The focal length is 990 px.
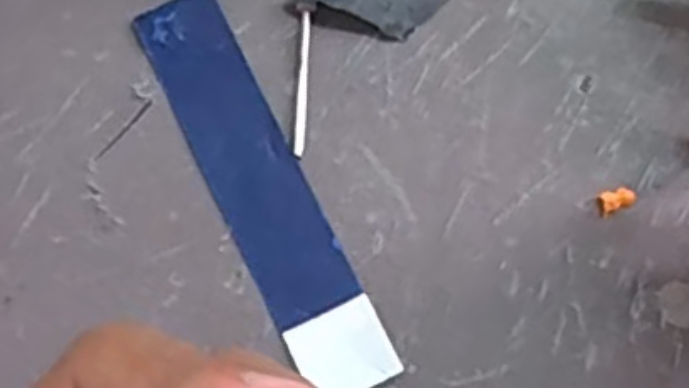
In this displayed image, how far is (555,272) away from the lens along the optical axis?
0.743 feet

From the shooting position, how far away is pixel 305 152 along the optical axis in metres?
0.232

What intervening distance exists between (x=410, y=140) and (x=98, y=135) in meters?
0.073

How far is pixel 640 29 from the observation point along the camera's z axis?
0.243 meters

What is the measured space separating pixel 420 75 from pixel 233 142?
48 millimetres

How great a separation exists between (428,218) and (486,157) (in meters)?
0.020

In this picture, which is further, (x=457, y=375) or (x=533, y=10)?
(x=533, y=10)

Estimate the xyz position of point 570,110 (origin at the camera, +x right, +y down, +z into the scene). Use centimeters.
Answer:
(5.4, -2.0, 23.7)

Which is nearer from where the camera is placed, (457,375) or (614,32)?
(457,375)

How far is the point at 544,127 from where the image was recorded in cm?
23.6

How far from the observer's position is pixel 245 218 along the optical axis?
228 mm

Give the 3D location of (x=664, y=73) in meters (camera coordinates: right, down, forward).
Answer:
(0.078, -0.029, 0.240)

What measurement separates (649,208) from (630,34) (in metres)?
0.044

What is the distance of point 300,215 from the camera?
0.228 metres

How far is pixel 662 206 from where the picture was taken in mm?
231

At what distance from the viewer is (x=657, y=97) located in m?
0.238

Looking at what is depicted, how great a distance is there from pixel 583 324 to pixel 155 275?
3.81 inches

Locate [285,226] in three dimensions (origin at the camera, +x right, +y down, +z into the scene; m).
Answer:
(-0.014, 0.007, 0.228)

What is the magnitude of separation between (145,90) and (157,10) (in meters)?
0.020

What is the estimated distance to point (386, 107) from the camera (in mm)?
237
